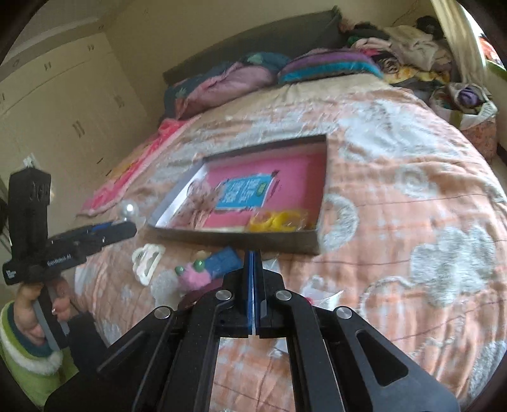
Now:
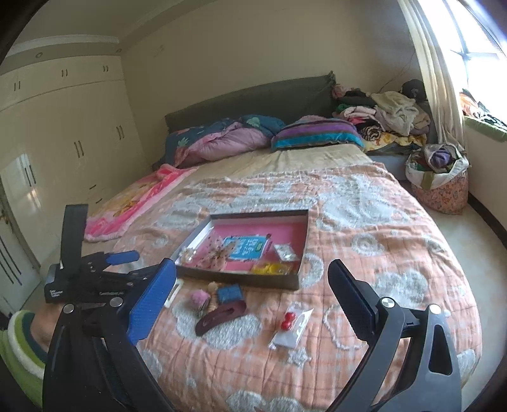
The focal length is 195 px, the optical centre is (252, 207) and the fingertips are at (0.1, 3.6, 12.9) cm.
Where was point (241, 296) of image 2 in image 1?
[237, 266]
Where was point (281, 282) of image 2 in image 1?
[292, 242]
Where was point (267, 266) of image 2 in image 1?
[271, 218]
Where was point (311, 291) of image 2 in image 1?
[340, 256]
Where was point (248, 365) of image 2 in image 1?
[238, 379]
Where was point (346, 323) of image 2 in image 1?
[394, 315]
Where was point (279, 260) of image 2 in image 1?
[289, 207]
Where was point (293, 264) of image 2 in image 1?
[309, 212]
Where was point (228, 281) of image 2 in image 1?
[218, 244]
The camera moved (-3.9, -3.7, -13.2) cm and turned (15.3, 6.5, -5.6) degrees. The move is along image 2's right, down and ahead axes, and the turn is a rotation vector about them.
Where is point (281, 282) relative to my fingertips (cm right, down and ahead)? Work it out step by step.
In image 1: (292, 242)
Lens distortion: too large to triangulate
Depth by eye ≈ 32.2 cm
Right of the camera ≈ 5.2 cm
Down from the camera ≈ 13.1 cm
From the fingertips = (right, down, depth) - fingertips = (5.2, 13.1, 32.2) - (0.1, 3.6, 12.9) = (5.1, 9.5, 19.3) cm
Would closing now pinch that exact spot? no
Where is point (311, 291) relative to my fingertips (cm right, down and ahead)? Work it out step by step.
In image 1: (340, 256)
Lens distortion: too large to triangulate
Depth by eye ≈ 30.9 cm
Right of the camera ≈ 10.5 cm
Down from the camera ≈ 14.7 cm
From the fingertips = (right, down, depth) - fingertips = (10.5, 14.7, 30.9) - (0.1, 3.6, 12.9) = (10.4, 11.1, 18.0) cm
Would closing now pinch that exact spot? no
